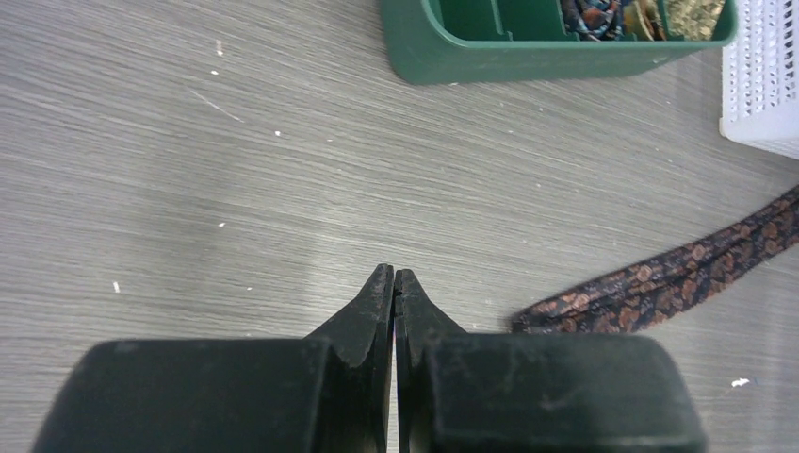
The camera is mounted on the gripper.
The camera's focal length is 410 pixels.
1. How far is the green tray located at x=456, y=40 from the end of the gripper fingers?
16.3 cm from the fingertips.
